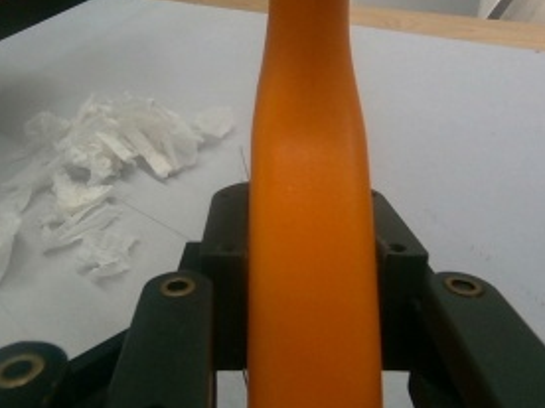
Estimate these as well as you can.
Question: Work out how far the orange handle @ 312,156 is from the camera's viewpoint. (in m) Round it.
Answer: 0.08 meters

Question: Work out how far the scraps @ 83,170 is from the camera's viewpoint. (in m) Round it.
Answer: 0.31 meters

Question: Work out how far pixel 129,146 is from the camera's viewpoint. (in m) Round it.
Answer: 0.30 meters

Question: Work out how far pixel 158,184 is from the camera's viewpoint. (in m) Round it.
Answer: 0.29 meters

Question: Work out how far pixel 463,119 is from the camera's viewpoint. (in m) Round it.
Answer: 0.30 meters

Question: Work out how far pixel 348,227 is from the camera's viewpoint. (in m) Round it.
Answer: 0.08 meters

